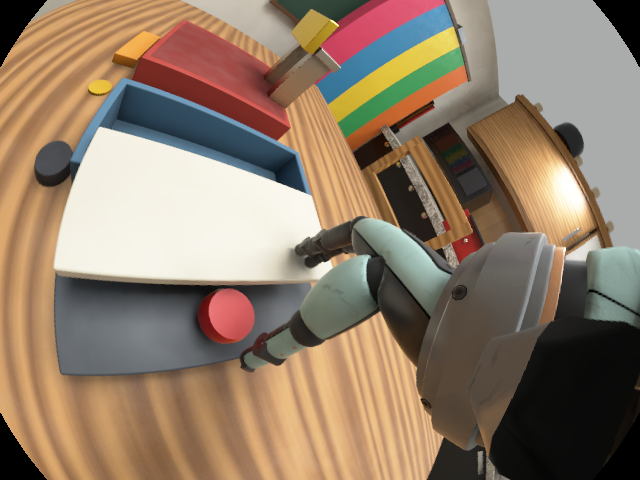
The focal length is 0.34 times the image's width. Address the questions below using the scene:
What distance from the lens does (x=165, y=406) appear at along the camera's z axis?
0.339 feet

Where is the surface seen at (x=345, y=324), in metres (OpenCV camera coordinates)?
(0.010, 0.032, 0.080)

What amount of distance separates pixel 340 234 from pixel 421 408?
55.4 centimetres

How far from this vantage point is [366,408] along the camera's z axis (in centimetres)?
26.5

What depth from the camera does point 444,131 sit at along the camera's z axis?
5.023ft

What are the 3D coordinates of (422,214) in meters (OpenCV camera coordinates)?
(0.686, -0.171, 1.351)

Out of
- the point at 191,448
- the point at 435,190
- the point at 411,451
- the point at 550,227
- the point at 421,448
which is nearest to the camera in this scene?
the point at 191,448

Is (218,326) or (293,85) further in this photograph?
(293,85)

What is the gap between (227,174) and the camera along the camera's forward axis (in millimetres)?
164

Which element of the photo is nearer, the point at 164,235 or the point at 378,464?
the point at 164,235

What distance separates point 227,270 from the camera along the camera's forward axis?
0.430 feet

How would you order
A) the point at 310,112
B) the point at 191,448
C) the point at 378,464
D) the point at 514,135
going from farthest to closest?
1. the point at 514,135
2. the point at 310,112
3. the point at 378,464
4. the point at 191,448

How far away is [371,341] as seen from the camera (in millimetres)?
354

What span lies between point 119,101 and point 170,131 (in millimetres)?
76

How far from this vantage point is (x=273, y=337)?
0.10 meters

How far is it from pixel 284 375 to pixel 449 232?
691mm

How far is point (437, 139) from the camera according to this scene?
61.92 inches

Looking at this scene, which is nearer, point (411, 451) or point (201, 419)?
point (201, 419)

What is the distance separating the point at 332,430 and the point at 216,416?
0.16m

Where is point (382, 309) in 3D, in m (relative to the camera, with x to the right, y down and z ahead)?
(0.021, 0.023, 0.069)

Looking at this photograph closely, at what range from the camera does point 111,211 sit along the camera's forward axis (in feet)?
0.27

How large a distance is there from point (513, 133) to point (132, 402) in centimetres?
259.5

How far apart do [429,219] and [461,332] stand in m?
1.49
